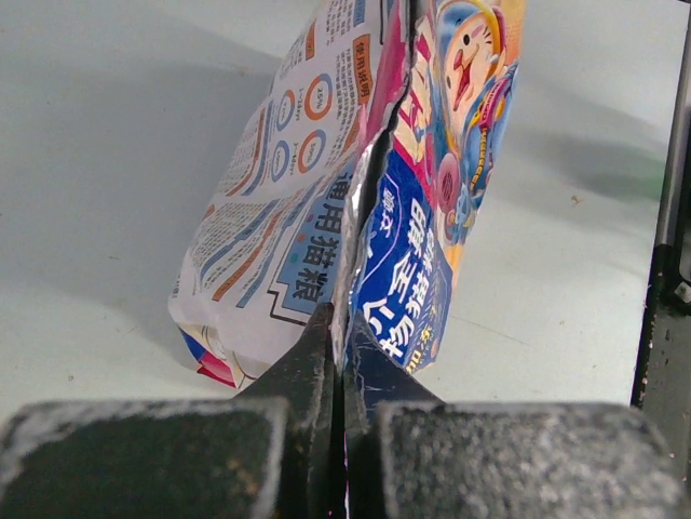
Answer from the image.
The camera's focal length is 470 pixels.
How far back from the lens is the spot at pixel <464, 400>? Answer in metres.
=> Around 0.406 metres
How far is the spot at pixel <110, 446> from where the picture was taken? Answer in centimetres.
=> Around 3.2 centimetres
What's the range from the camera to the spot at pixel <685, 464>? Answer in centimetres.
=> Around 37.8 centimetres
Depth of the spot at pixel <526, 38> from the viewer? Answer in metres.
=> Around 0.492 metres
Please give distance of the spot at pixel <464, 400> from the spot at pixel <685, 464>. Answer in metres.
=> Around 0.184 metres
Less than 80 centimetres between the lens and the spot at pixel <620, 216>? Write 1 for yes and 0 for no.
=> 1
